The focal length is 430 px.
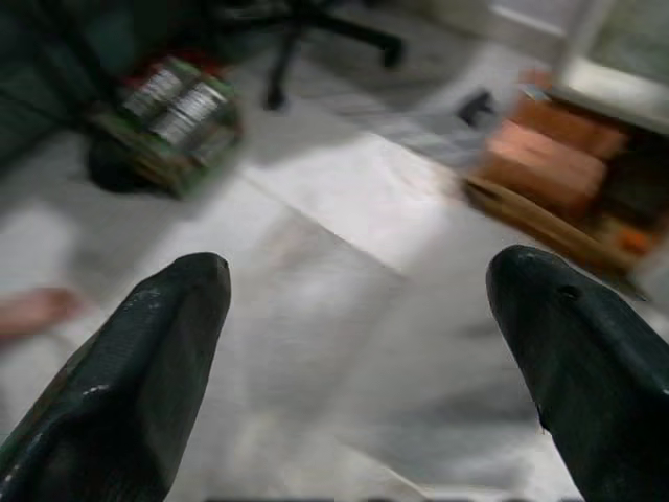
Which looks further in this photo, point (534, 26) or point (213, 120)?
point (534, 26)

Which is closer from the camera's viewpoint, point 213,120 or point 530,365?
point 530,365

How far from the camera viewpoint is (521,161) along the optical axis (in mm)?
815

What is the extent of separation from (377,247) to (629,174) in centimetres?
58.1

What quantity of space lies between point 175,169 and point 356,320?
47.4 cm

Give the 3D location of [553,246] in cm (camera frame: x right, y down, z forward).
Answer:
(43.8, -1.0, 85.4)

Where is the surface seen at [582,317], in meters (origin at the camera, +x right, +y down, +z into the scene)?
(0.039, 0.010, 0.066)

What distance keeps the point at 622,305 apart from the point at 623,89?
2.945 ft

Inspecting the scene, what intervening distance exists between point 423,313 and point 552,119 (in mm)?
449

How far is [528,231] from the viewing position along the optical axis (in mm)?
870

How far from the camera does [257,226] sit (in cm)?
90.3

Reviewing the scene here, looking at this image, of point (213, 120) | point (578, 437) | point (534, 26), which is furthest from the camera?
point (534, 26)

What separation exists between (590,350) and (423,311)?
0.765 meters

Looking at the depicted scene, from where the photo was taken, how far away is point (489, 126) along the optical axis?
3.323 feet

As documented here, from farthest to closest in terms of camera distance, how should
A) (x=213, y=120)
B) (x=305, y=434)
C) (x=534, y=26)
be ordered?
(x=534, y=26)
(x=213, y=120)
(x=305, y=434)

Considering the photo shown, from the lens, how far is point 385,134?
1.010 m

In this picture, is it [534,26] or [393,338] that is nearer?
[393,338]

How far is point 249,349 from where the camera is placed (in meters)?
0.786

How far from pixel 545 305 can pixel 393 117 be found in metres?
1.023

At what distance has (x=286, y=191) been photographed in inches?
37.05

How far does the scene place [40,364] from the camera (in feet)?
2.646

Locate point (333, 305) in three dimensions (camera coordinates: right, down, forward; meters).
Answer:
(-0.006, 0.106, 0.821)

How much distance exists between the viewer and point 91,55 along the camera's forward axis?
0.821 m
